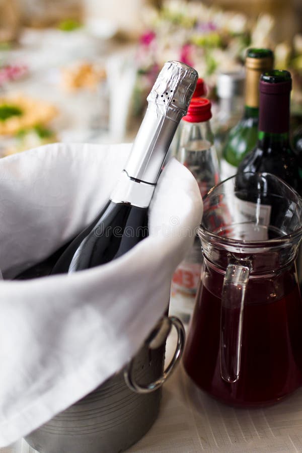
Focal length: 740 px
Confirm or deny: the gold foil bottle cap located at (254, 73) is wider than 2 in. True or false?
false
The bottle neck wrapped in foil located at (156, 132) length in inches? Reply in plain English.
I'd say 4.6 in.
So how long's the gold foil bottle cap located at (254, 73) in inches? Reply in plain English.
My estimate is 2.5 in.
